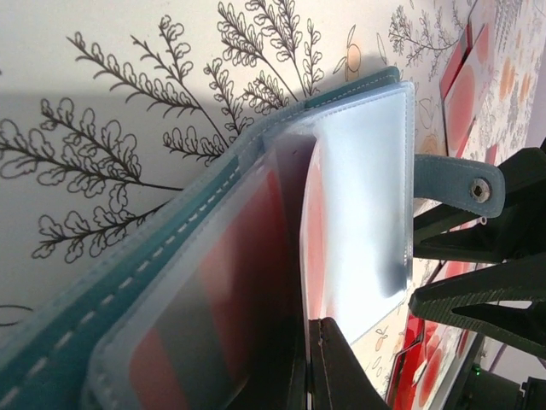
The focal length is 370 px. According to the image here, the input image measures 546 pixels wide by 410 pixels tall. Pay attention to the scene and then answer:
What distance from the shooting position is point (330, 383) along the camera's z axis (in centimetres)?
6.0

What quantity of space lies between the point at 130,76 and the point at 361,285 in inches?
4.23

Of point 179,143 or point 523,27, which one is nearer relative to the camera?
point 179,143

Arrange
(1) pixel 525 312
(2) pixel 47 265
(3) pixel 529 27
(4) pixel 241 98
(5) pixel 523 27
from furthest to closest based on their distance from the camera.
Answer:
(3) pixel 529 27, (5) pixel 523 27, (1) pixel 525 312, (4) pixel 241 98, (2) pixel 47 265

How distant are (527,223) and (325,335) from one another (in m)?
0.147

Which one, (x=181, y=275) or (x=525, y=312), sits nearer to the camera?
(x=181, y=275)

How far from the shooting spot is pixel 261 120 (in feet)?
0.308

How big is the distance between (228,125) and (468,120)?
223mm

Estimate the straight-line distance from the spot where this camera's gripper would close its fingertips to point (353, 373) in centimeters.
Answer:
3.3

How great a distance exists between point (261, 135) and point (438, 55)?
5.62 inches

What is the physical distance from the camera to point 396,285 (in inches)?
6.07

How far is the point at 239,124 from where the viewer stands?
0.294ft

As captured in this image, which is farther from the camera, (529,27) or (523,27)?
(529,27)

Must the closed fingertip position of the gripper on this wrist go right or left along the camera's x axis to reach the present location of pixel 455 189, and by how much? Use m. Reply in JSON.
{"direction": "right", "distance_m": 0.062}

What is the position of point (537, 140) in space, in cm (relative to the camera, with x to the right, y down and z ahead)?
(46.0, -11.2, 60.3)

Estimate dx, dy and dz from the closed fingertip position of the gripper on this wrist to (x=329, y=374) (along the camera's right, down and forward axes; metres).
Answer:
(0.000, -0.005, -0.031)

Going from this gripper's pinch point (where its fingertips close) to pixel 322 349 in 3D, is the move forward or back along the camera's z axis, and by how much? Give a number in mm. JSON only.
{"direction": "back", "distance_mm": 21}

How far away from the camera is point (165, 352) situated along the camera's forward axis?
7.7 cm

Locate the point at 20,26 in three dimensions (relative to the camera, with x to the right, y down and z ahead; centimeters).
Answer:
(-3.5, -2.5, 5.5)

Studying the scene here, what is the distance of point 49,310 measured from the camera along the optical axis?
0.064 meters

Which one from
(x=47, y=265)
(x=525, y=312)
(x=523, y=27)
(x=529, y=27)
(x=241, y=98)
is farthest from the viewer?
(x=529, y=27)

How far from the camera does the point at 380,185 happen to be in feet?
0.410

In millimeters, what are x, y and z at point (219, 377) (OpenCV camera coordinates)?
(-13, 42, 90)

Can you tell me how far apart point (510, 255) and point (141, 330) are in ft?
0.623

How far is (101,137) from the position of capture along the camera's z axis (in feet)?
0.217

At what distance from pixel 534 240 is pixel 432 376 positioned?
0.212 metres

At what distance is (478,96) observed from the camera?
0.836 ft
